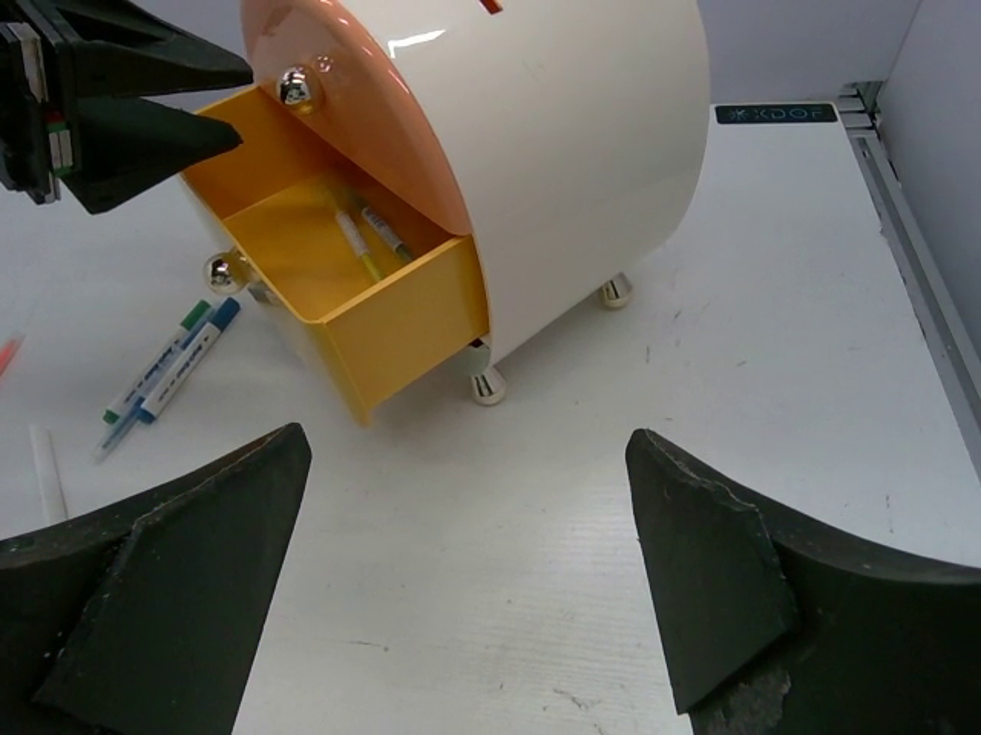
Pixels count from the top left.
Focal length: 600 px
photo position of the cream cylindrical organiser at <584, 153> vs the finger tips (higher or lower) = higher
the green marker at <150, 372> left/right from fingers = left 26.1 cm
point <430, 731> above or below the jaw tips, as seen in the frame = below
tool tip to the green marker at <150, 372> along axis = 21.3 cm
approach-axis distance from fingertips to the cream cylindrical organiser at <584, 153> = 17.9 cm
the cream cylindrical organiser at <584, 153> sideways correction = right 4.9 cm
